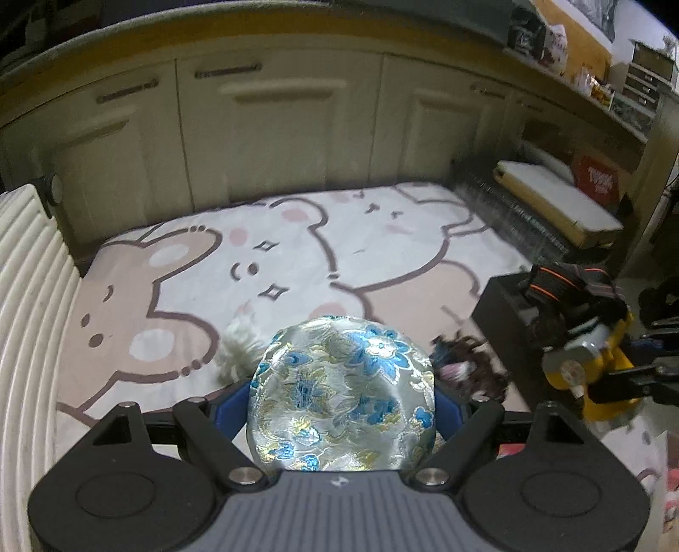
Q1. Kindly provide the distance between pixel (201, 67) and the bunny-print mat near (297, 255). Roughly is fine. Spell it out.
A1. thirty-five centimetres

Q2. Give the depth of the bunny-print mat near (297, 255) relative to the camera. Roughly is fine. Spell it out.
A2. forty-four centimetres

Q3. Roughly how far is the white yarn ball near (238, 344) from pixel (435, 465) in the actual scene? Roughly is fine. Spell it out.
A3. twenty-four centimetres

